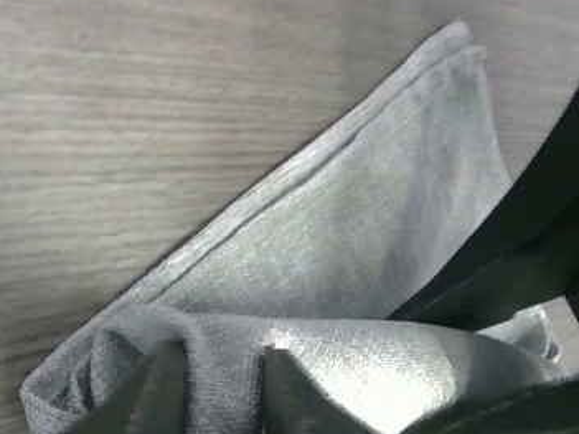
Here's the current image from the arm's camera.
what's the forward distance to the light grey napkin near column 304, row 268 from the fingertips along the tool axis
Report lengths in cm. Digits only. 5.6
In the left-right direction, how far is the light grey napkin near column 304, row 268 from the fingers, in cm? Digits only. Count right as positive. 2.5
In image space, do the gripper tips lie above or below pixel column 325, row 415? above
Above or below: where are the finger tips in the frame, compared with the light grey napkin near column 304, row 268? below
